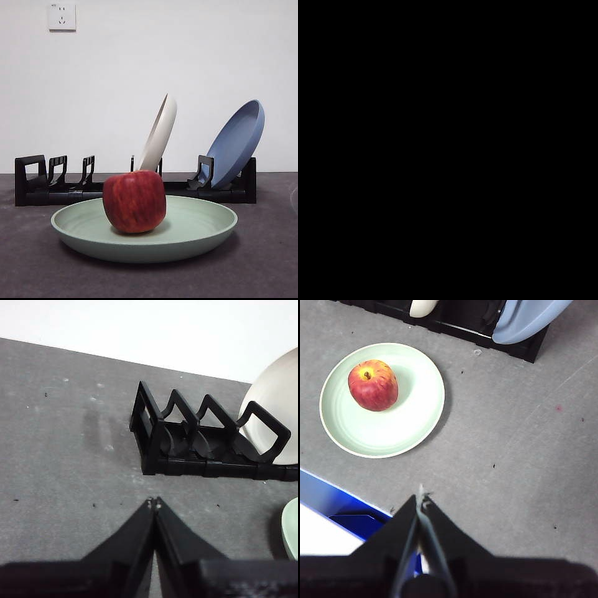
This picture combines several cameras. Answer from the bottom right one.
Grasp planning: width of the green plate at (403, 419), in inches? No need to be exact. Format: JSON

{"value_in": 8}

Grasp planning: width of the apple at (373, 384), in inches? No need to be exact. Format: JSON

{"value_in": 3}

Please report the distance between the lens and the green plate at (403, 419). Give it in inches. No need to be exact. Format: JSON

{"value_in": 17}

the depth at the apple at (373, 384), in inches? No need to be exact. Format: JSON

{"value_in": 16}

